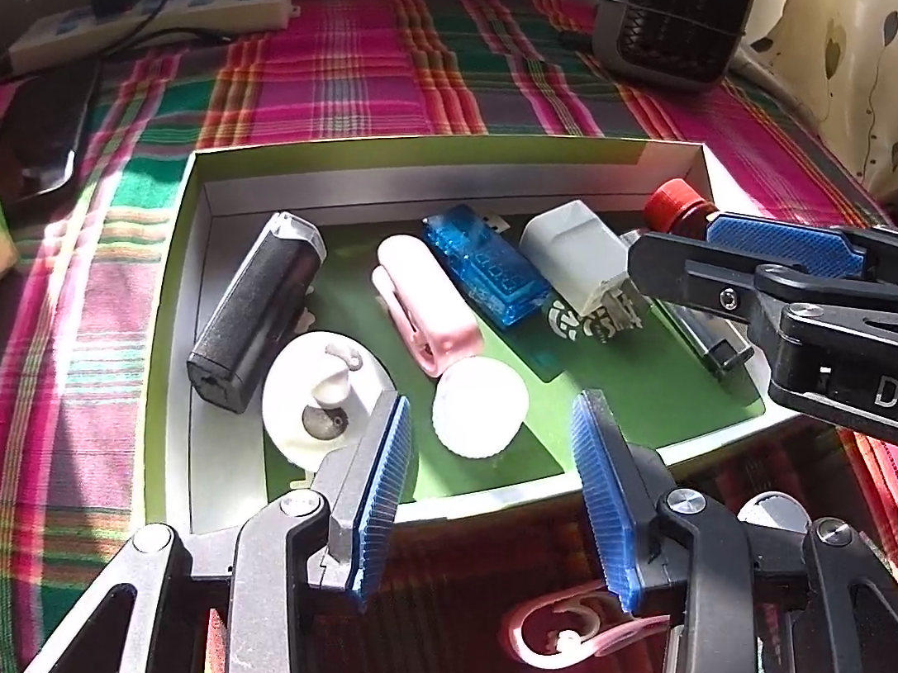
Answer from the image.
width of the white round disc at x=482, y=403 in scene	0.028 m.
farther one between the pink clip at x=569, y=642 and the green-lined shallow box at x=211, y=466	The green-lined shallow box.
